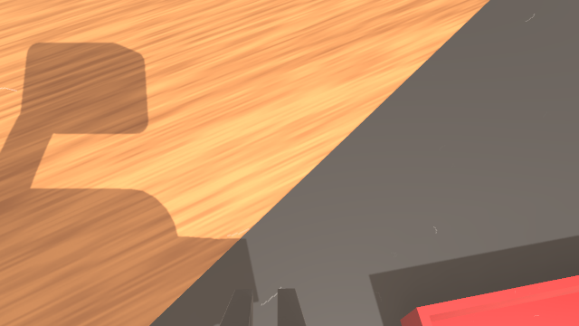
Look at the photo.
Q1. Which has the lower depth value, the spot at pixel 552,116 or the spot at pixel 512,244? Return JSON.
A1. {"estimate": "spot at pixel 512,244"}

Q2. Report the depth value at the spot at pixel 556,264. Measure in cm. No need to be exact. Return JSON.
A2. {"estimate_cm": 17}

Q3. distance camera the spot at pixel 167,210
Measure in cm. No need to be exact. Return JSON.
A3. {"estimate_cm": 18}

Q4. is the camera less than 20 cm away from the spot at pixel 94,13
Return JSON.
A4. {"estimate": false}

